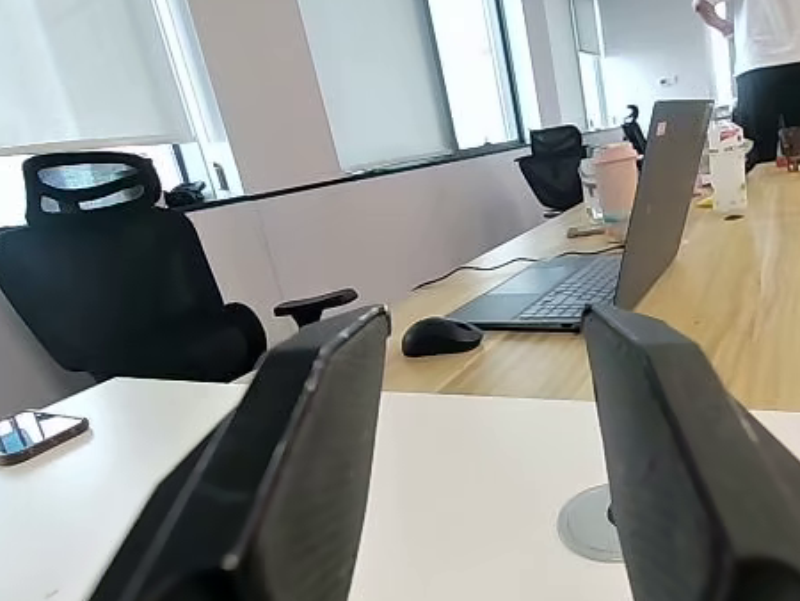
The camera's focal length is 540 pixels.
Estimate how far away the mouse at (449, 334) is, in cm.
62.9
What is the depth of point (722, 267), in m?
0.71
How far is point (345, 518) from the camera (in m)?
0.07
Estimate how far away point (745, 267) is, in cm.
69.1
